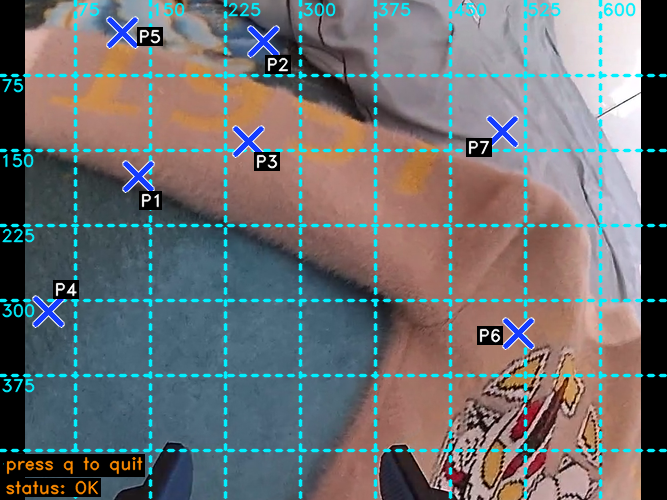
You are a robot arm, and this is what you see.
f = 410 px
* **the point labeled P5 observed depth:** 23 centimetres
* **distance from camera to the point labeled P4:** 14 centimetres
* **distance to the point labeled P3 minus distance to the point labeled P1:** 3 centimetres
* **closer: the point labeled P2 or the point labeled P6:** the point labeled P6
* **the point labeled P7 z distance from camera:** 33 centimetres
